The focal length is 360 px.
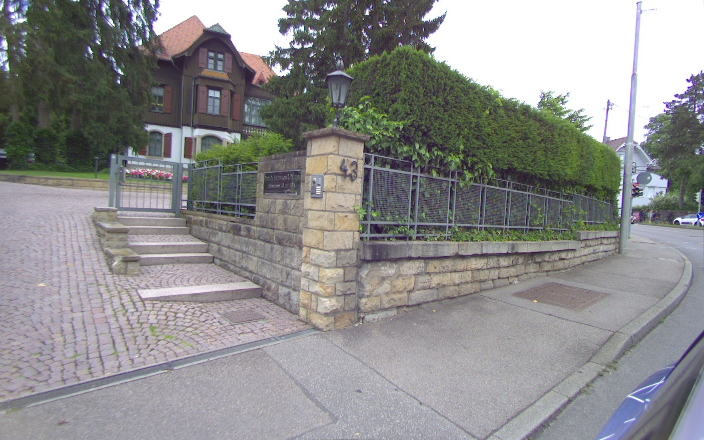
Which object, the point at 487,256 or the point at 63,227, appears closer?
the point at 487,256

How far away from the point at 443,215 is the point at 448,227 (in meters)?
0.21

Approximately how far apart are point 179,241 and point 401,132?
15.2ft

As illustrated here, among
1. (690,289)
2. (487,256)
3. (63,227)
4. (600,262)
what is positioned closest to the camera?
(487,256)

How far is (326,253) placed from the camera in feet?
13.0

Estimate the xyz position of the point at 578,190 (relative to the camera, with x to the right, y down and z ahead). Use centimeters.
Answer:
(578, -62, 909)

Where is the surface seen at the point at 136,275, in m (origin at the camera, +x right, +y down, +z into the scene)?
(-2.92, 0.79, 5.04)

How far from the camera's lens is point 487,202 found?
623 centimetres

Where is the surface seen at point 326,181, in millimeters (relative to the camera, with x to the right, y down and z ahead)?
(-228, -364, 3972)

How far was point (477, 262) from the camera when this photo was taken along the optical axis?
18.7 feet

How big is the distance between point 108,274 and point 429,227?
440cm

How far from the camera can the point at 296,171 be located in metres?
4.54

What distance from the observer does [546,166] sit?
7.03 meters

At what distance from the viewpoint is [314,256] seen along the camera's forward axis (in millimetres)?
4082

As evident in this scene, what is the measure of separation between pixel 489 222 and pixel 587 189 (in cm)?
568

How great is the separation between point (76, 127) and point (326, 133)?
859 inches

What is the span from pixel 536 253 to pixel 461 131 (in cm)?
337

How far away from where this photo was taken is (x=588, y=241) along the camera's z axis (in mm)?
9314

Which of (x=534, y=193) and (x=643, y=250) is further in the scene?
(x=643, y=250)

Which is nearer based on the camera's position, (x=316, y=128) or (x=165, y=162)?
(x=316, y=128)

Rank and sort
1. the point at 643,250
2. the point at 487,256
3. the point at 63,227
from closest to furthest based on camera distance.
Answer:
the point at 487,256 < the point at 63,227 < the point at 643,250

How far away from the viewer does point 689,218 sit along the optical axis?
123ft

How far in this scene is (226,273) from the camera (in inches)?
224
